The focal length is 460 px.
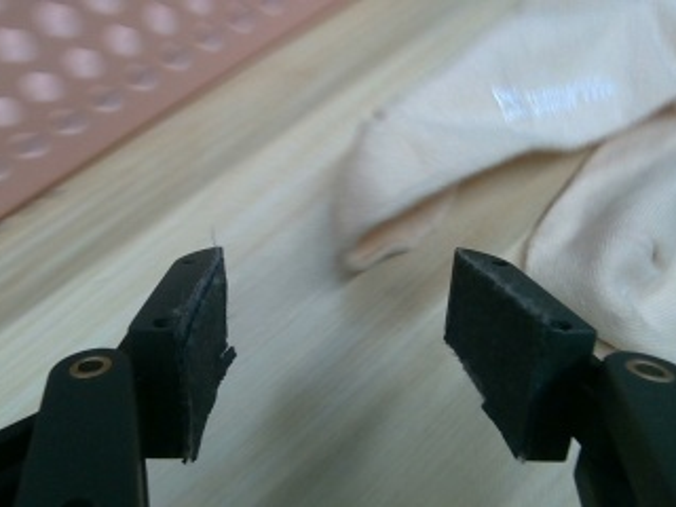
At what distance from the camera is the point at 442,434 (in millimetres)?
124

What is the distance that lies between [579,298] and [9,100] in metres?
0.175

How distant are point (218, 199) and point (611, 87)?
13.9 centimetres

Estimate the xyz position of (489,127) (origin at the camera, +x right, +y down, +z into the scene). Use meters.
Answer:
(0.046, -0.039, 0.146)

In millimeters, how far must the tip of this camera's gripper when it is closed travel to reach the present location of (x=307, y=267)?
35

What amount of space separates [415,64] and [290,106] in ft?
0.178

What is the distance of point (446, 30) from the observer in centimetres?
19.8

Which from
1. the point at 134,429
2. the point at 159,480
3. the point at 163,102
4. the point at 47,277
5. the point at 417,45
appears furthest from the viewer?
the point at 417,45

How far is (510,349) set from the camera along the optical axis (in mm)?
80

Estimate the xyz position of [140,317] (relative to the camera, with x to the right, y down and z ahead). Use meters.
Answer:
(-0.031, 0.010, 0.070)

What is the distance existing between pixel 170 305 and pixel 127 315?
0.258ft

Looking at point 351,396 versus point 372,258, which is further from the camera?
point 372,258

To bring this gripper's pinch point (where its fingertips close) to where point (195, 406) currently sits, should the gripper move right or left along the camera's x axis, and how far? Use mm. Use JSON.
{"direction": "left", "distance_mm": 23}

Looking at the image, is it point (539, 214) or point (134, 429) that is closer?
point (134, 429)

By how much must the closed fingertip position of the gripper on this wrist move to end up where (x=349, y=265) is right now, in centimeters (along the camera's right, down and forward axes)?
(0.4, -0.4, 3.4)

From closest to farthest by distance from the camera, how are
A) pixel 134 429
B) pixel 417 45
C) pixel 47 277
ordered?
1. pixel 134 429
2. pixel 47 277
3. pixel 417 45

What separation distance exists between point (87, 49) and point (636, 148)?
18.4cm

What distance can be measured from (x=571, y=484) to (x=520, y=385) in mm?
54

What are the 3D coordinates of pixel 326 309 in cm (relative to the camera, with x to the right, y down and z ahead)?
(-0.4, 1.7, 14.1)

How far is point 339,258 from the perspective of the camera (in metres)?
0.149

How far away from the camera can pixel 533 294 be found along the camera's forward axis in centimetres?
8.1

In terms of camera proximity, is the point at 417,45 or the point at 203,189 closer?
the point at 203,189

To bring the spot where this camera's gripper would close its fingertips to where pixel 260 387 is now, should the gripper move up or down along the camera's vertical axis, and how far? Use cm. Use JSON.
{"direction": "down", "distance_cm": 3.1}

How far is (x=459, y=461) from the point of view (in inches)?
4.73

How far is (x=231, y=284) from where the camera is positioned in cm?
14.6

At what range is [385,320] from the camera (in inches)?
5.47

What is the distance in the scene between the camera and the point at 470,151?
5.61 inches
